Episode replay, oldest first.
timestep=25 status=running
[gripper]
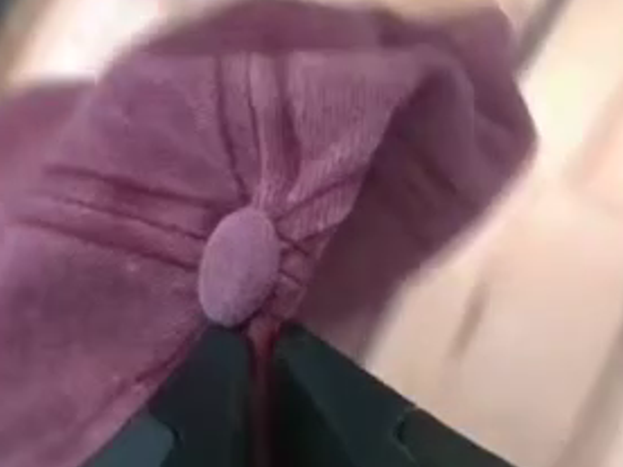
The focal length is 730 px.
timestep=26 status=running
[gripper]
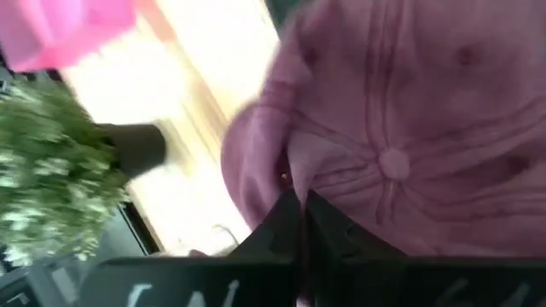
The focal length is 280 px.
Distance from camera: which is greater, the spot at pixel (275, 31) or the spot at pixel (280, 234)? the spot at pixel (275, 31)
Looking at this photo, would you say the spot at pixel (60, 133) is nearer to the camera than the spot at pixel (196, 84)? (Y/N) Y
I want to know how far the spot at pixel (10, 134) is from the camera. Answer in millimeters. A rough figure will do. 231 mm
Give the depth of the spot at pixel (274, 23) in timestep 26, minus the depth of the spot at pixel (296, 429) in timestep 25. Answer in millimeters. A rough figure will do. 178 mm
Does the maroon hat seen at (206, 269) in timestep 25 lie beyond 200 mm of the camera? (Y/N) N
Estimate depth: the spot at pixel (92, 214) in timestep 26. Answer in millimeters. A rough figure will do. 264 mm
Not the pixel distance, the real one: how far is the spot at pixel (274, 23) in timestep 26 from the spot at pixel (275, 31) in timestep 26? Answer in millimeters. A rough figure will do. 7 mm
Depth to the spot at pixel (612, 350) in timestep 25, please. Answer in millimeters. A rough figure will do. 223 mm
